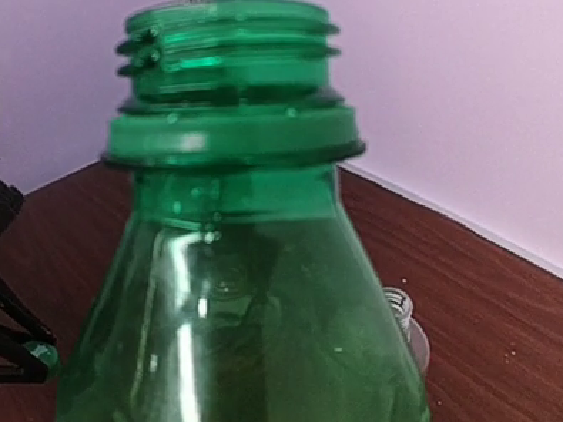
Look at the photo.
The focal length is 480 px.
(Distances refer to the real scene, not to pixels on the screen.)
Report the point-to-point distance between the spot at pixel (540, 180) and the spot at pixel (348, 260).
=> about 21.4 inches
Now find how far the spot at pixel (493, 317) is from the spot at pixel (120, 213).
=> about 18.7 inches
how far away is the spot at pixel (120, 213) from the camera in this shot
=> about 24.4 inches
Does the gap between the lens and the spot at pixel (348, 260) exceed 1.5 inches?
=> yes
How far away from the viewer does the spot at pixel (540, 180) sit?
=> about 20.3 inches
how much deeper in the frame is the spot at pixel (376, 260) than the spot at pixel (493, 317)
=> about 2.9 inches
